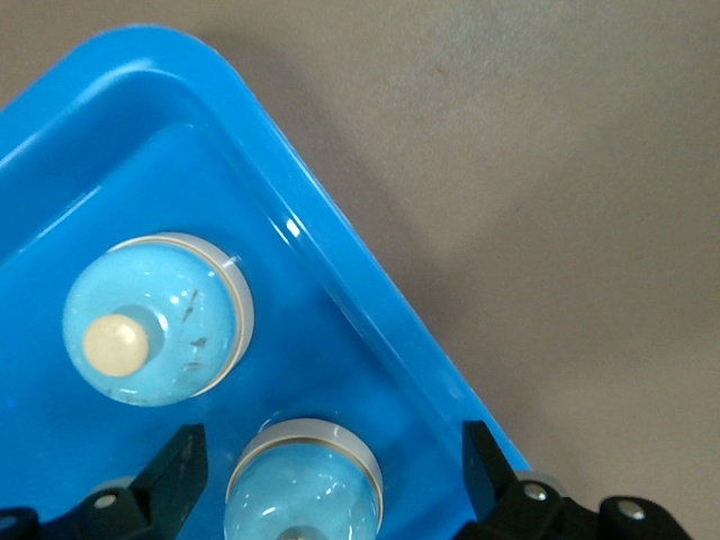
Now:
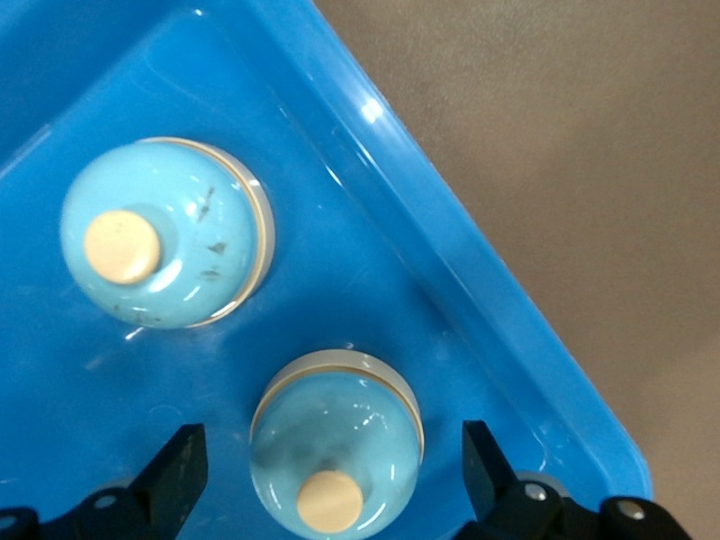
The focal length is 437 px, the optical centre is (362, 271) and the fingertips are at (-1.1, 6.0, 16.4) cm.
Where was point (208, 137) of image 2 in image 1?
[196, 229]
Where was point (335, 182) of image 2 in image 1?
[304, 268]
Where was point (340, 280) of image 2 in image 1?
[310, 357]
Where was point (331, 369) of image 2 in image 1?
[300, 440]
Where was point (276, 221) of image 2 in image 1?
[255, 303]
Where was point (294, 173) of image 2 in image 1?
[270, 261]
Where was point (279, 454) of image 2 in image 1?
[250, 518]
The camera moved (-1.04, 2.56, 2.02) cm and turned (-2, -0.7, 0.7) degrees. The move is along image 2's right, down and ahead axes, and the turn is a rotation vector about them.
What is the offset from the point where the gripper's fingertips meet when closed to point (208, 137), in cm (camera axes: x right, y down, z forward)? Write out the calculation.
Match in image 1: (196, 229)
Lens distortion: small
Without the rotation = (196, 229) rotated by (2, 0.7, -0.7) degrees = (201, 216)
Shift in y = 216 - 137 = 79 px
Pixels from centre = 216 - 271 = -55 px
Depth = (focal length * move down - pixels from centre * move ahead) / shift = (437 * 2.56 - (-55) * 2.02) / 79 = (1118.72 - (-111.1)) / 79 = 1229.82 / 79 = 15.6 cm
Right of the camera = (x - centre x) * depth / focal length = (208 - 362) * 15.6 / 437 = -5.5 cm
Down from the camera = (y - centre y) * depth / focal length = (137 - 271) * 15.6 / 437 = -4.8 cm
From the fingertips = (right, down, depth) - fingertips = (-5.5, -4.8, 15.6) - (-1.1, 6.0, 16.4) = (-4.4, -10.8, -0.8) cm
Between the fingers? no
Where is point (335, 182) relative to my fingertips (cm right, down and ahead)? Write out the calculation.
Match in image 1: (304, 268)
Lens distortion: small
Without the rotation = (304, 268) rotated by (2, 0.7, -0.7) degrees = (309, 253)
Shift in y = 253 - 182 = 71 px
Pixels from centre = 253 - 271 = -18 px
Depth = (focal length * move down - pixels from centre * move ahead) / shift = (437 * 2.56 - (-18) * 2.02) / 71 = (1118.72 - (-36.36)) / 71 = 1155.08 / 71 = 16.3 cm
Right of the camera = (x - centre x) * depth / focal length = (335 - 362) * 16.3 / 437 = -1.0 cm
Down from the camera = (y - centre y) * depth / focal length = (182 - 271) * 16.3 / 437 = -3.3 cm
From the fingertips = (right, down, depth) - fingertips = (-1.0, -3.3, 16.3) - (-1.1, 6.0, 16.4) = (0.1, -9.3, -0.1) cm
Between the fingers? no
